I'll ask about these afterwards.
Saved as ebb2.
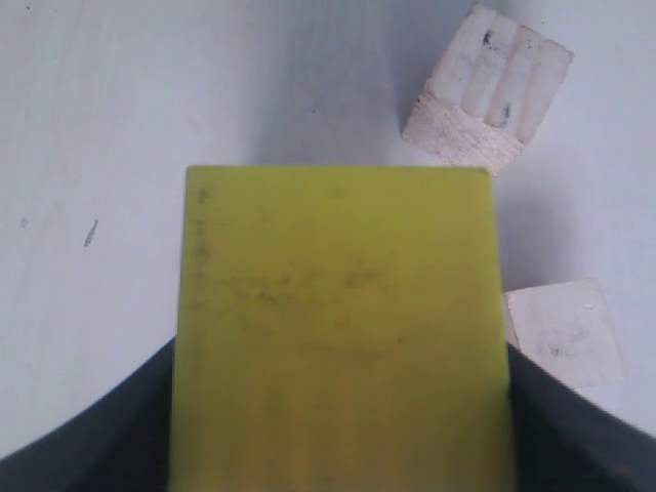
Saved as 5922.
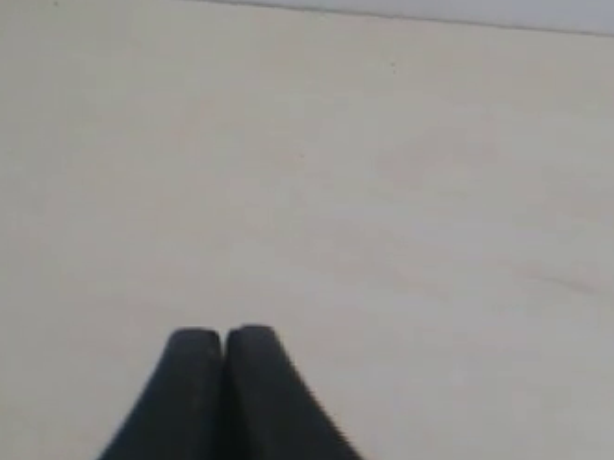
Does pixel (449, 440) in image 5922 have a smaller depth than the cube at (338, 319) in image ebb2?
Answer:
nope
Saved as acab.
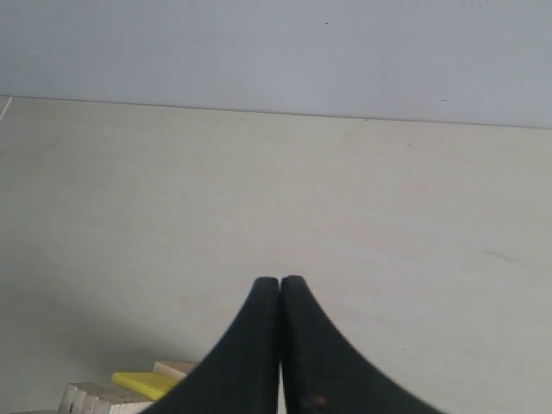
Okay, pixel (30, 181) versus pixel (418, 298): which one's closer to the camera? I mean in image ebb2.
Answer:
pixel (418, 298)
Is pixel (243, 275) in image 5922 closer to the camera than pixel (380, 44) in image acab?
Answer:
nope
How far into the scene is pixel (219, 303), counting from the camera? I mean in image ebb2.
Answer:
4 inches
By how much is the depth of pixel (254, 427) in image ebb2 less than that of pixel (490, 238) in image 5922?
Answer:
16 inches
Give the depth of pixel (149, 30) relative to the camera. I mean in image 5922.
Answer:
23 inches
